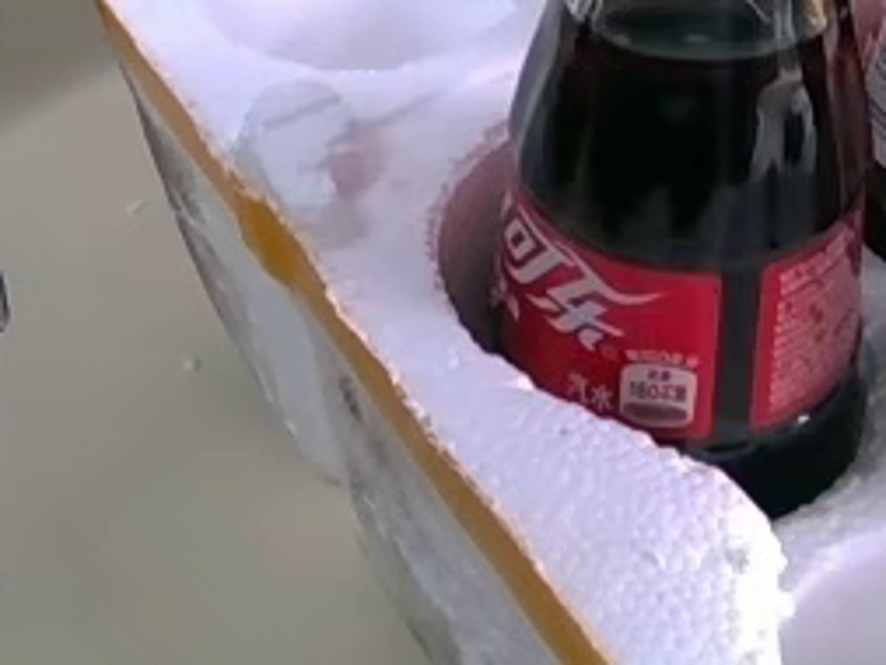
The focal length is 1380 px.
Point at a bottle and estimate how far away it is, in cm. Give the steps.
Pixel: (681, 253)
Edge pixels: (526, 58), (855, 62)
Apparent size = √((855 − 526)² + (62 − 58)²) = 329 px
Physical size ≈ 4.1 cm
Depth = focal length × physical size / apparent size = 1380 × 4.1 / 329 = 17.2 cm
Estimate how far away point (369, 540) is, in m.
0.264
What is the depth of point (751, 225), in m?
0.172
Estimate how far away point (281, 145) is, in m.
0.224
